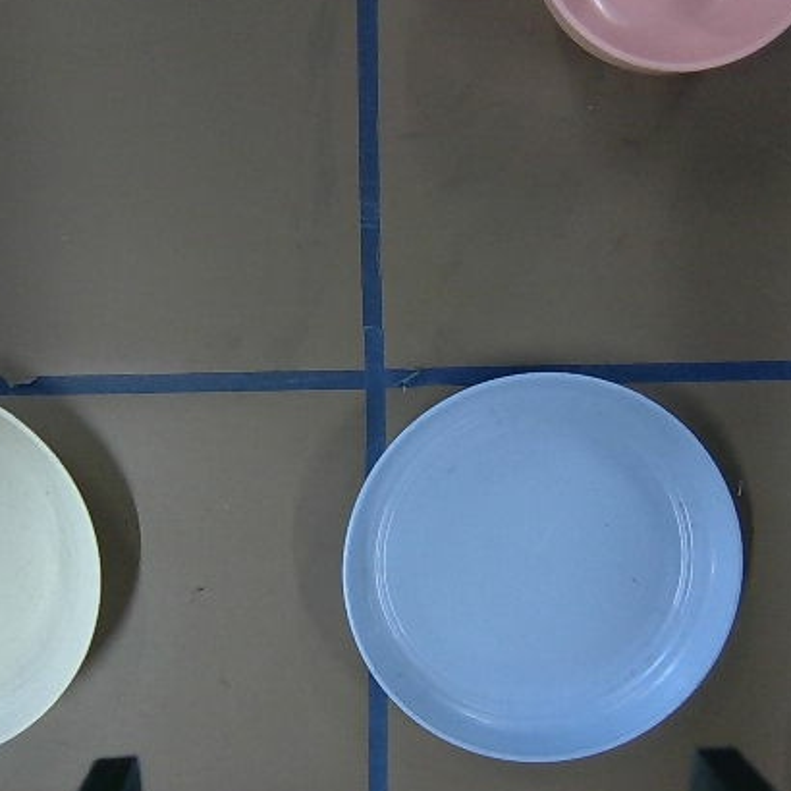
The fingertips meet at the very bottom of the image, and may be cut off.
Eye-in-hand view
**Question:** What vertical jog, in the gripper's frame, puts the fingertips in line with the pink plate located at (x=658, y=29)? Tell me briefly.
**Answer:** Move 23.0 centimeters up.

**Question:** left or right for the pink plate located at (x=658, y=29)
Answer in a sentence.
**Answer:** The pink plate located at (x=658, y=29) is positioned to the gripper's right.

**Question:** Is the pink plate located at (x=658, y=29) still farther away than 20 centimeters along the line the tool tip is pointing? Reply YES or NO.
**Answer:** YES

